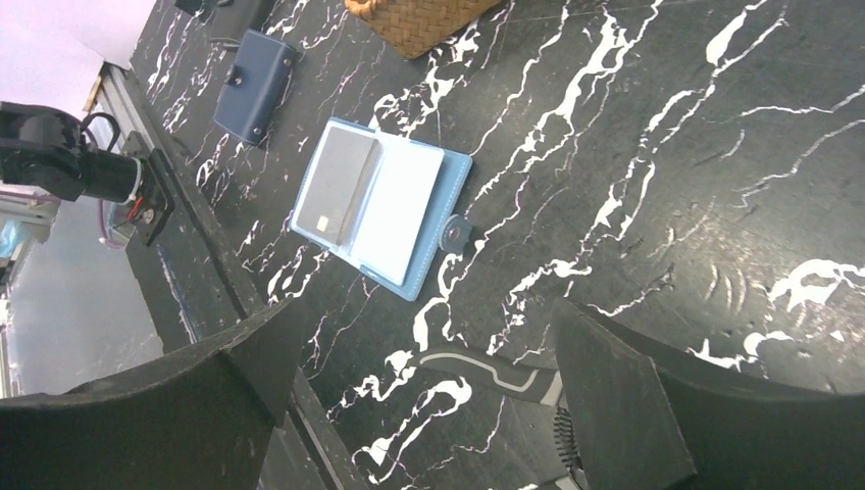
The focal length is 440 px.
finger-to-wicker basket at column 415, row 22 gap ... 231 millimetres
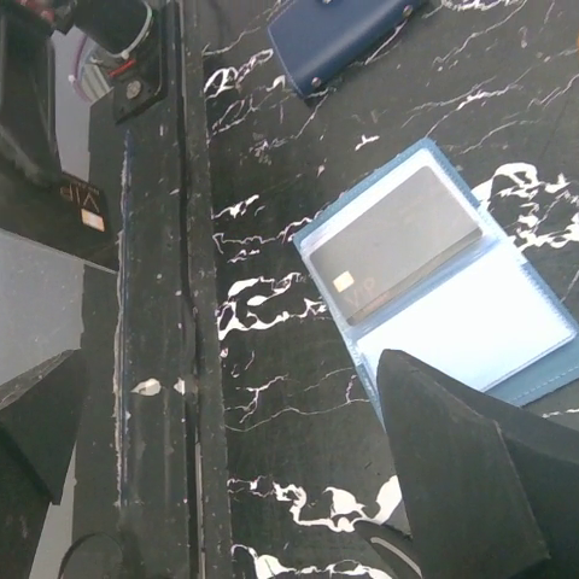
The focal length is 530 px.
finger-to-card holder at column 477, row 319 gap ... 164 millimetres
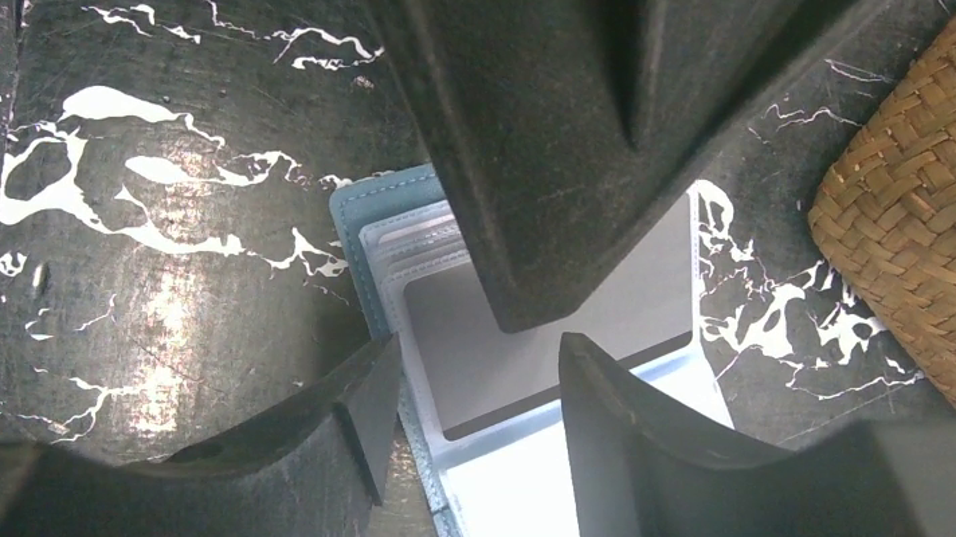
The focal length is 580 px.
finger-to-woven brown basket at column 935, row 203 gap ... 142 millimetres
